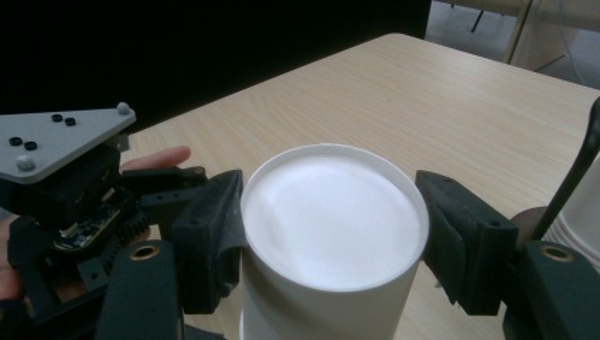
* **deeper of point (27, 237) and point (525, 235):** Point (525, 235).
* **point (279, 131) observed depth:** 16 inches.
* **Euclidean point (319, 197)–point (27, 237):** 6 inches.
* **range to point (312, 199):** 3 inches.
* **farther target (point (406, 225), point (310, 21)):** Point (310, 21).
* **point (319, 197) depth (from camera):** 3 inches.
